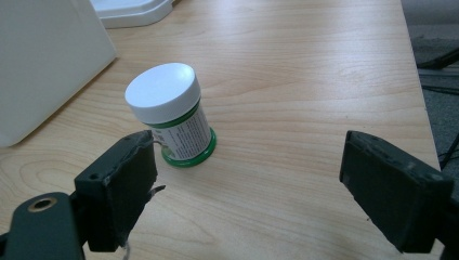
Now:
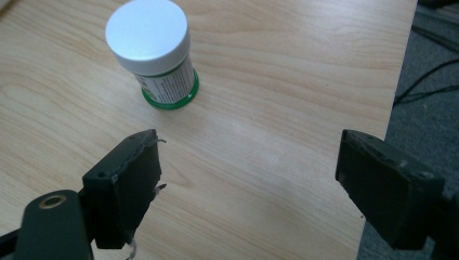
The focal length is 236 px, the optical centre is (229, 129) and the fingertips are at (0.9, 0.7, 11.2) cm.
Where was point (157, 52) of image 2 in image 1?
[169, 97]
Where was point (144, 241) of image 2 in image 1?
out of view
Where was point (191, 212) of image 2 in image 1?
out of view
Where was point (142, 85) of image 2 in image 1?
[160, 142]
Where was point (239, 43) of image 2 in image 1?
[250, 100]
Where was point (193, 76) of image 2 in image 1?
[209, 132]
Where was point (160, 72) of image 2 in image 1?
[173, 117]
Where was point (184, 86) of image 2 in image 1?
[200, 137]
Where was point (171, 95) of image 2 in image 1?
[189, 148]
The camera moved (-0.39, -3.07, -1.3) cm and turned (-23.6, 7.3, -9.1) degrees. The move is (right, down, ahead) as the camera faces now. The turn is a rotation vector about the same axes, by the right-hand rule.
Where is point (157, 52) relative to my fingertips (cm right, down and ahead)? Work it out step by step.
Match in image 1: (169, 97)
Lens distortion: small
With the camera's turn undone = (169, 97) rotated by (23.6, -7.3, 9.1) degrees = (138, -34)
Disparity in y = -34 - 52 = -86 px
Pixels from centre = -34 - 129 = -163 px
Depth = (focal length × move down - pixels from centre × move ahead) / disparity = (236 × (-3.07) - (-163) × (-1.3)) / (-86) = (-724.52 - 211.9) / (-86) = -936.42 / (-86) = 10.9 cm
Right of the camera = (x - centre x) × depth / focal length = (157 - 229) × 10.9 / 236 = -3.3 cm
Down from the camera = (y - centre y) × depth / focal length = (52 - 129) × 10.9 / 236 = -3.6 cm
Offset = (right, down, depth) - fingertips = (-3.3, -3.6, 10.9) - (0.9, 0.7, 11.2) = (-4.2, -4.3, -0.3) cm
Between the fingers? no
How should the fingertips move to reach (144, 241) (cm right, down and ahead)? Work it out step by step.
Match in image 1: out of view, so can't triangulate
Depth by eye ≈ 13.0 cm
Right of the camera = (x - centre x) × depth / focal length = (144 - 229) × 13.0 / 236 = -4.7 cm
Down from the camera = (y - centre y) × depth / focal length = (241 - 129) × 13.0 / 236 = 6.2 cm
Offset = (right, down, depth) - fingertips = (-4.7, 6.2, 13.0) - (0.9, 0.7, 11.2) = (-5.6, 5.5, 1.8) cm
Between the fingers? no
